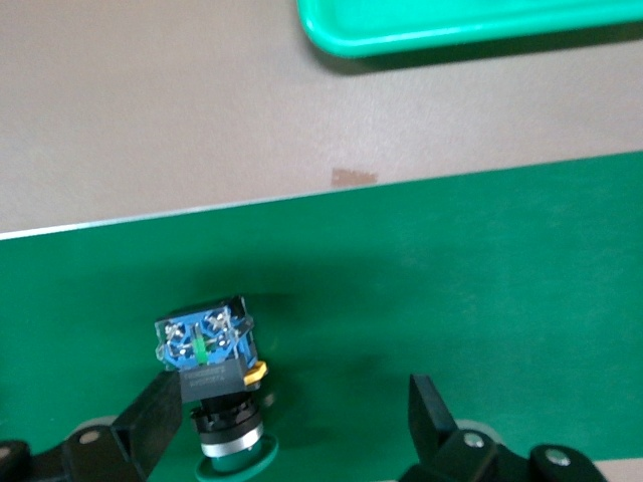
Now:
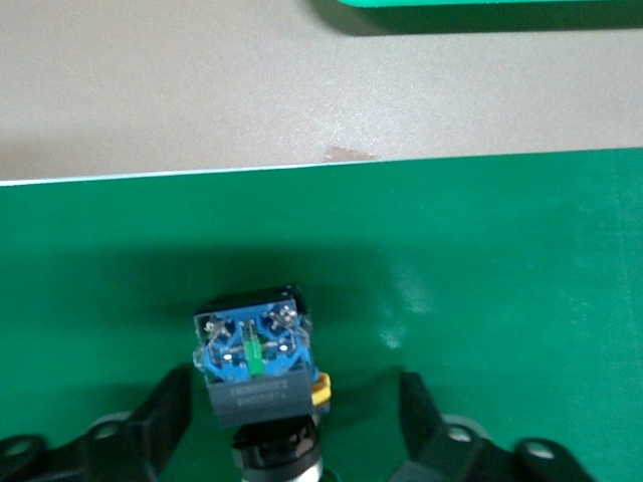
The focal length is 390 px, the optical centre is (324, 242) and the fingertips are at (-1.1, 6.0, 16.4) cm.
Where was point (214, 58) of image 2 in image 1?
[236, 105]
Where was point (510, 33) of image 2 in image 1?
[488, 61]
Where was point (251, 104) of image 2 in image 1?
[269, 140]
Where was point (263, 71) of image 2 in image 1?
[277, 112]
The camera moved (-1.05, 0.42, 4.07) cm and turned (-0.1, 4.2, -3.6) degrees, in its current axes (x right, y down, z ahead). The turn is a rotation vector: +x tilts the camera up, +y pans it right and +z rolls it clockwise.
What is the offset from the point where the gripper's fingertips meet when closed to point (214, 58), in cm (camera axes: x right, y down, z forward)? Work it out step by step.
In image 1: (236, 105)
Lens distortion: small
Without the rotation = (236, 105) rotated by (0.1, -4.2, 3.6) degrees = (214, 95)
Disparity in y = 95 - 58 = 37 px
Pixels from centre = 95 - 242 = -147 px
Depth = (focal length * move down - pixels from centre * move ahead) / disparity = (390 * 0.42 - (-147) * 4.07) / 37 = (163.8 - (-598.29)) / 37 = 762.09 / 37 = 20.6 cm
Right of the camera = (x - centre x) * depth / focal length = (214 - 324) * 20.6 / 390 = -5.8 cm
Down from the camera = (y - centre y) * depth / focal length = (58 - 242) * 20.6 / 390 = -9.7 cm
Offset = (right, down, depth) - fingertips = (-5.8, -9.7, 20.6) - (-1.1, 6.0, 16.4) = (-4.7, -15.7, 4.2) cm
Would closing now pinch that exact spot? no
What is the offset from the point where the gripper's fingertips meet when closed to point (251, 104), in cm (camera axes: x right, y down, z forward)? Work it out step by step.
In image 1: (269, 140)
Lens distortion: small
Without the rotation = (269, 140) rotated by (0.1, -4.2, 3.6) degrees = (246, 134)
Disparity in y = 134 - 104 = 30 px
Pixels from centre = 134 - 242 = -108 px
Depth = (focal length * move down - pixels from centre * move ahead) / disparity = (390 * 0.42 - (-108) * 4.07) / 30 = (163.8 - (-439.56)) / 30 = 603.36 / 30 = 20.1 cm
Right of the camera = (x - centre x) * depth / focal length = (251 - 324) * 20.1 / 390 = -3.8 cm
Down from the camera = (y - centre y) * depth / focal length = (104 - 242) * 20.1 / 390 = -7.1 cm
Offset = (right, down, depth) - fingertips = (-3.8, -7.1, 20.1) - (-1.1, 6.0, 16.4) = (-2.7, -13.1, 3.7) cm
Would closing now pinch that exact spot? no
